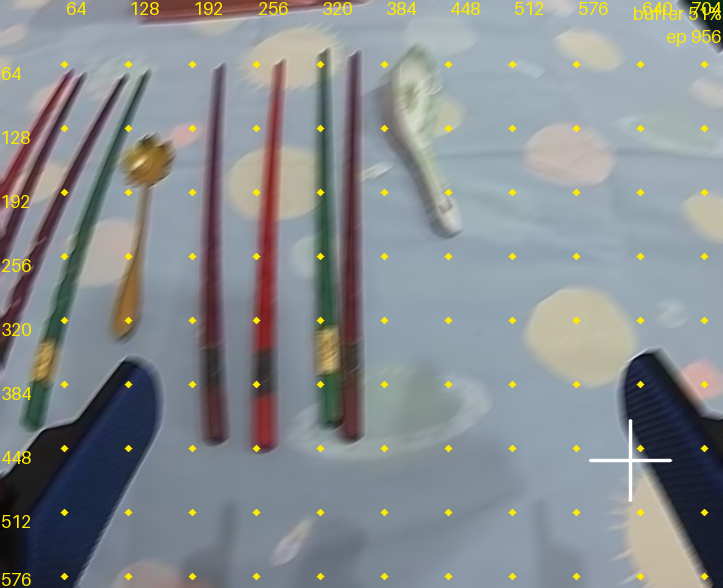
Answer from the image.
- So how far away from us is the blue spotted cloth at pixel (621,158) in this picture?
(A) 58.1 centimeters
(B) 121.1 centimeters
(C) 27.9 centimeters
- C
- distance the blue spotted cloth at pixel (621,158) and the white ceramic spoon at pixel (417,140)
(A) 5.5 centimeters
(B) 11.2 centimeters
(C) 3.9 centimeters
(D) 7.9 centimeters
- B
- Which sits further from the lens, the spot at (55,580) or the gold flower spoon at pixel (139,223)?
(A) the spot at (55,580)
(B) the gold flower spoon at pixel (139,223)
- B
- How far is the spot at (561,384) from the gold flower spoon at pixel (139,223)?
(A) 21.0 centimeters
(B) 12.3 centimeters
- A
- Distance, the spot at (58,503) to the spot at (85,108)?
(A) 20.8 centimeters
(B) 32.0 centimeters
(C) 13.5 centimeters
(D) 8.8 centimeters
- B
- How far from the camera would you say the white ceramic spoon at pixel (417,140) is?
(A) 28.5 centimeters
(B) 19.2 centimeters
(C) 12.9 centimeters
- A
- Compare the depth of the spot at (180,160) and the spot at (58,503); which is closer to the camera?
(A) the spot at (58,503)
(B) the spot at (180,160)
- A
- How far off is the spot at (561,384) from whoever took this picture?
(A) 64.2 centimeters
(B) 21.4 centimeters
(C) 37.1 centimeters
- B
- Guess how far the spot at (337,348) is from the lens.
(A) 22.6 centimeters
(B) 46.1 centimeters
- A
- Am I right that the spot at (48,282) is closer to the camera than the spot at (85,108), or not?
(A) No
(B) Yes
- B
